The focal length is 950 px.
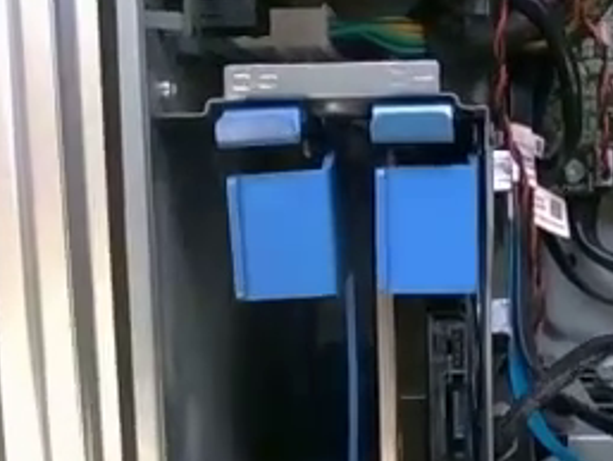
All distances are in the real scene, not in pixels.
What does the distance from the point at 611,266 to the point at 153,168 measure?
0.602 ft

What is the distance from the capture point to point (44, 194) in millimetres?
368

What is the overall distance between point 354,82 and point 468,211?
35mm

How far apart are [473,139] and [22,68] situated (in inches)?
8.98

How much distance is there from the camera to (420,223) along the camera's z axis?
0.617ft

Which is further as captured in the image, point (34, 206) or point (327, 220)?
point (34, 206)

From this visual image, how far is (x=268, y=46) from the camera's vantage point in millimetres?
237

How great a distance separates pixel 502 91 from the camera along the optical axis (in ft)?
0.887

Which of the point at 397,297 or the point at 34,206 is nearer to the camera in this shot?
the point at 397,297

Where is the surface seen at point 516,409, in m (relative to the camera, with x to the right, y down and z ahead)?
(0.049, 0.042, 0.215)

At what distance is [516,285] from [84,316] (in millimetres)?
184

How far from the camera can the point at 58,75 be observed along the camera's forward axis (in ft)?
1.201

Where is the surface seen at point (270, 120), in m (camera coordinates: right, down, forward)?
(-0.007, -0.022, 0.190)

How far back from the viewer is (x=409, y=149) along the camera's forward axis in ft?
0.634

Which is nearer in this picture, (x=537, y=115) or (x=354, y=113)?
(x=354, y=113)

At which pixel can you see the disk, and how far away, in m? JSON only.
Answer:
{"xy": [437, 426], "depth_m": 0.194}

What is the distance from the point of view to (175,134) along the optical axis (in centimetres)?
20.2

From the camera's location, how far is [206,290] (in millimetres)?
236
